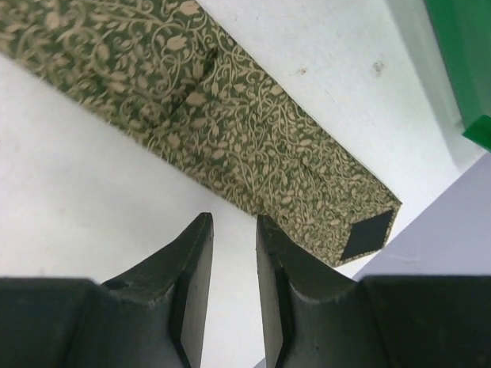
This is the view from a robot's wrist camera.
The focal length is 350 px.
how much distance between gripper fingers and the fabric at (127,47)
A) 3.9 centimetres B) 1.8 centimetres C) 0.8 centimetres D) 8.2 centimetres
D
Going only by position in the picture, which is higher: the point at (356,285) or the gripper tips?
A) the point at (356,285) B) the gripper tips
B
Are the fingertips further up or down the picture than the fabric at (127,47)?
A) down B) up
A
